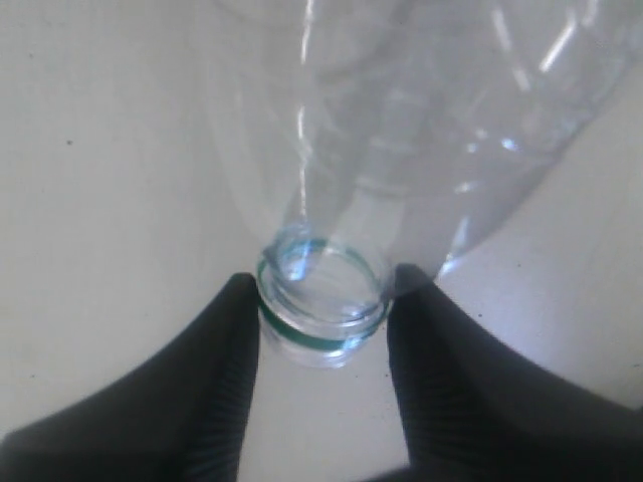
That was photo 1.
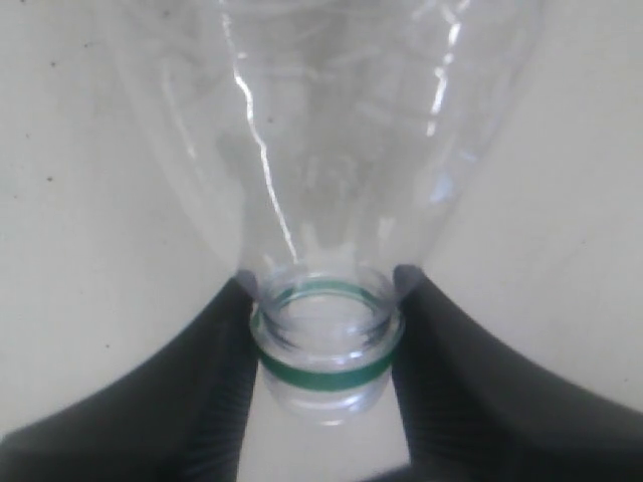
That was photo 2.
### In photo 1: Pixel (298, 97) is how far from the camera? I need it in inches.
about 5.2 inches

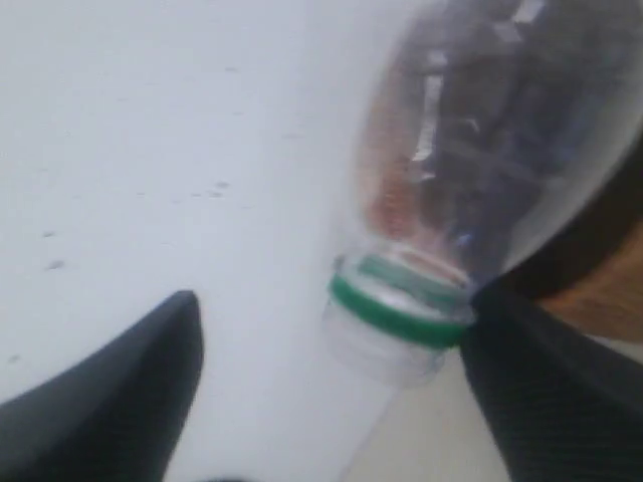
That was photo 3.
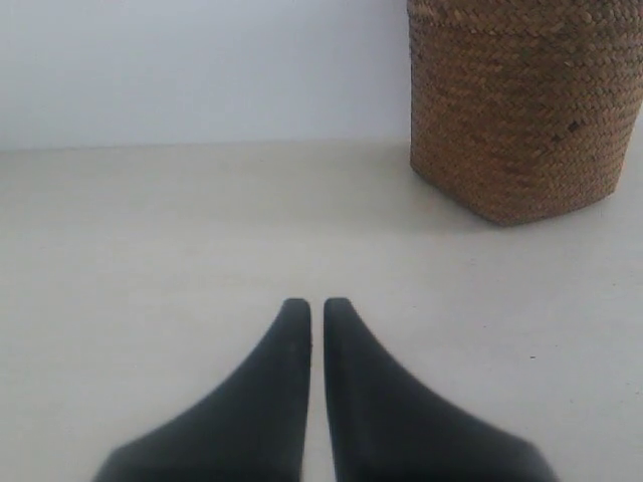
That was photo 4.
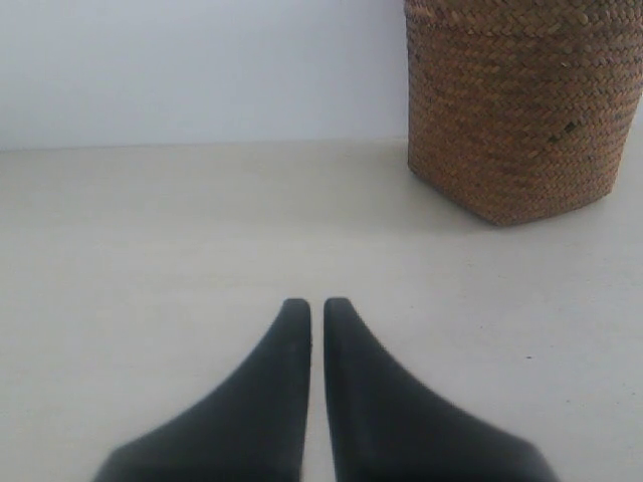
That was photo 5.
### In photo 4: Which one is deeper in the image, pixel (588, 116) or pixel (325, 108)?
pixel (325, 108)

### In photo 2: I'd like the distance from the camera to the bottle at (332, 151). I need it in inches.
about 5.3 inches

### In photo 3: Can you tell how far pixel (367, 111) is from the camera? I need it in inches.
about 17.1 inches

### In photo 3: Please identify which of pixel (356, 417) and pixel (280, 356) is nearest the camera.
pixel (280, 356)

